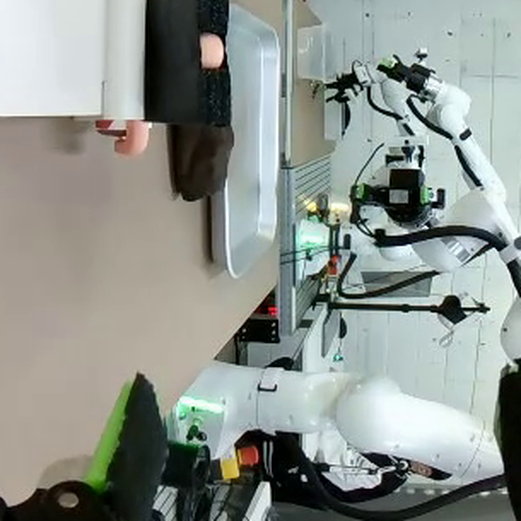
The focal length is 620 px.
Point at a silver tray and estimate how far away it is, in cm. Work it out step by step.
Pixel: (246, 207)
Edge pixels: (241, 274), (251, 16)
Span in pixels = √((251 − 241)² + (274 − 16)²) = 258 px
Real span ≈ 37.5 cm
Distance from the camera = focal length × real span / span in pixels = 620 × 37.5 / 258 = 90.1 cm
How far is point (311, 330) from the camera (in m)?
2.480
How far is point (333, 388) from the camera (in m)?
1.052
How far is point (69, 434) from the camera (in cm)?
44.7
